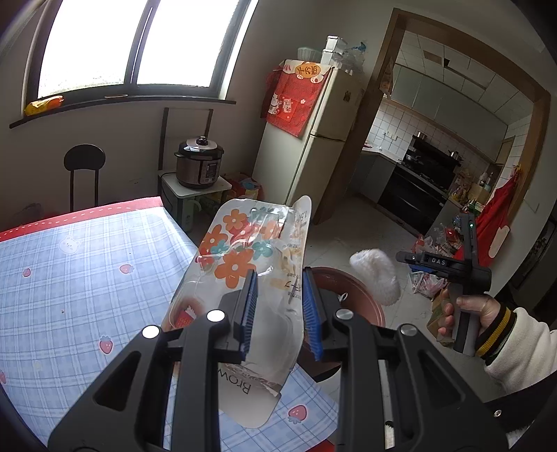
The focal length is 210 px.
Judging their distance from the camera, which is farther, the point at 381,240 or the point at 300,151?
the point at 381,240

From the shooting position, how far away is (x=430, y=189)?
7.878 ft

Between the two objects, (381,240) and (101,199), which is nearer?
(101,199)

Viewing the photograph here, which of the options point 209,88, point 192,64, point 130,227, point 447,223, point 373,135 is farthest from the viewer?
point 373,135

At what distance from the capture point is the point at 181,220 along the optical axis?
122.8 cm

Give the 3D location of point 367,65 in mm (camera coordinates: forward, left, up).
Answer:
(1300, -733, 1306)

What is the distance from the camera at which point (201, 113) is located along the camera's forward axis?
1.255 metres

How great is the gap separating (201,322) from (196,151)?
1133 mm

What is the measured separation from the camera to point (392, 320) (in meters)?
1.320

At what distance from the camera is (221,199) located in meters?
1.403

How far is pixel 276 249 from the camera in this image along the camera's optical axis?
15.8 cm

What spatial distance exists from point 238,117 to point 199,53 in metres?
0.614

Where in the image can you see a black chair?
(85, 158)

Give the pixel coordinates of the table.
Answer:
(87, 261)

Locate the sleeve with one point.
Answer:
(525, 356)

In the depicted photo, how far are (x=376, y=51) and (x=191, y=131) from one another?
63.37 inches

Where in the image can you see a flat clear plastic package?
(244, 250)

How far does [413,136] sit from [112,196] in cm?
375.7

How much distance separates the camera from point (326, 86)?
1.144 meters

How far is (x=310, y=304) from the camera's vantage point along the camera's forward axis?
3.58 inches

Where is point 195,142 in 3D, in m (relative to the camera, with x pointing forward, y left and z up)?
(1.104, 0.476, 0.463)
